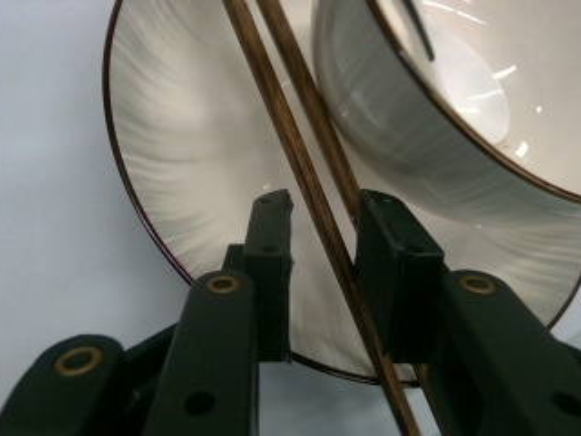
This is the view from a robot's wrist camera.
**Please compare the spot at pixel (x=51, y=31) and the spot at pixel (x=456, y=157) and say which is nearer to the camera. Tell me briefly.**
The spot at pixel (x=456, y=157), I think.

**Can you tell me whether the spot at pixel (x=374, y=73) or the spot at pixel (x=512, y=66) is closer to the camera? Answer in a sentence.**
The spot at pixel (x=374, y=73) is nearer the lens.

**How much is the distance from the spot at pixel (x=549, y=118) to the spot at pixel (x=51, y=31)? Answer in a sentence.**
They're about 18 centimeters apart.

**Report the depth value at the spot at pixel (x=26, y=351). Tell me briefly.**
Around 11 centimeters.

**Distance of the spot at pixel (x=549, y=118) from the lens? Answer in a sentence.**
The spot at pixel (x=549, y=118) sits about 14 centimeters away.

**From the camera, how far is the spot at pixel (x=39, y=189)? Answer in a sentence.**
It's 12 centimeters away.

